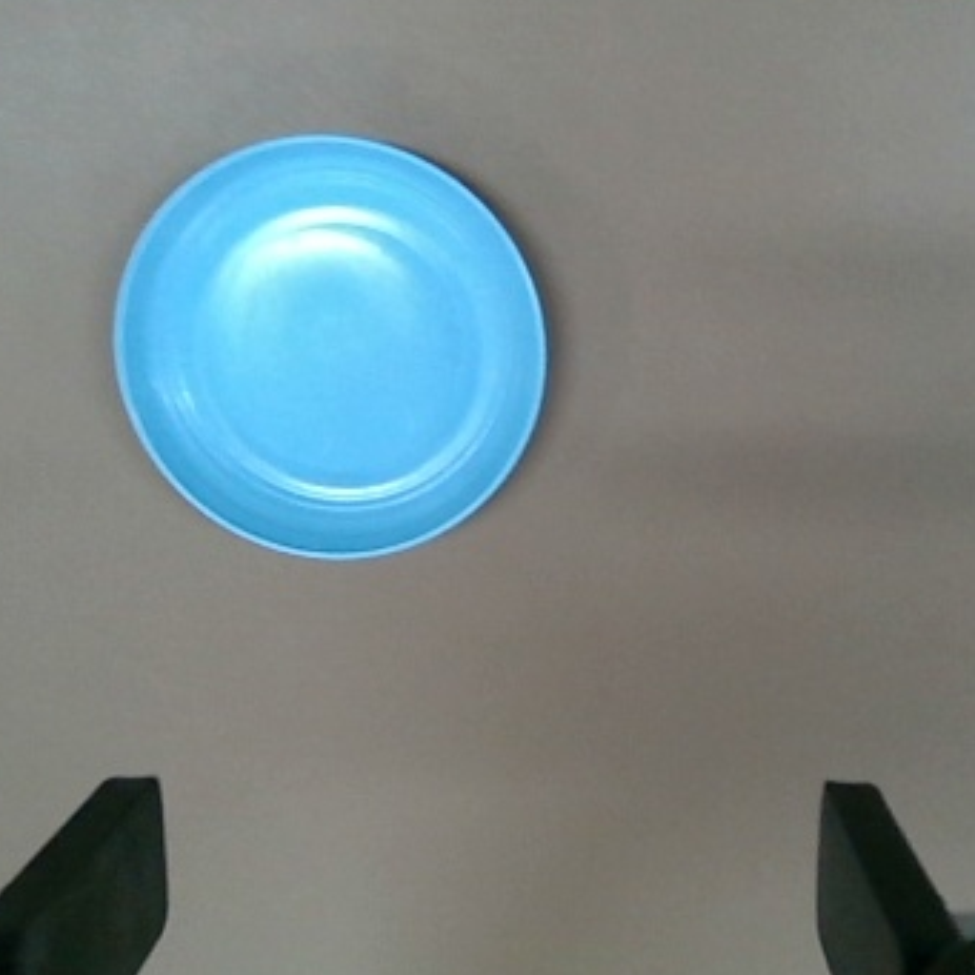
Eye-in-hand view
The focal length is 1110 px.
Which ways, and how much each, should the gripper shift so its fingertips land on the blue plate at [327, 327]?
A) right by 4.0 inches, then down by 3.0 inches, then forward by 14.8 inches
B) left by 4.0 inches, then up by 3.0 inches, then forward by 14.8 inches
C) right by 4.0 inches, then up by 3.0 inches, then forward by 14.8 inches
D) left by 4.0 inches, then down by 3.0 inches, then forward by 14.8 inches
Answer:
B) left by 4.0 inches, then up by 3.0 inches, then forward by 14.8 inches
